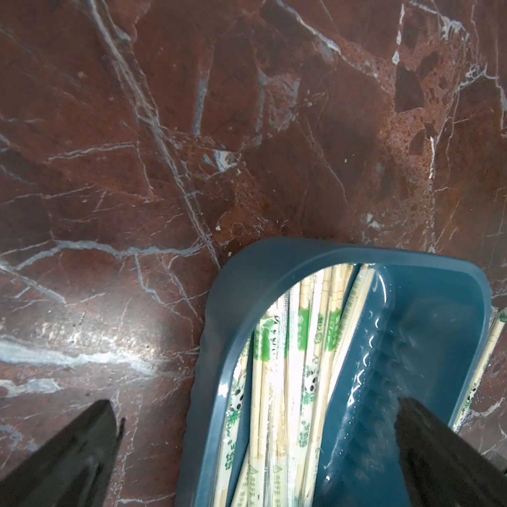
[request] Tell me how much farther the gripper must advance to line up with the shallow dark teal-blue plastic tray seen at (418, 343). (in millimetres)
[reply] 90
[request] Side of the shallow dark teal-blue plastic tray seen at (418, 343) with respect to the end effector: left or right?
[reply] right
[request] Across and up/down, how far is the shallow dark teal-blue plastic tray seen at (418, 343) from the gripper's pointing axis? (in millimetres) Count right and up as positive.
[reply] [116, -56]
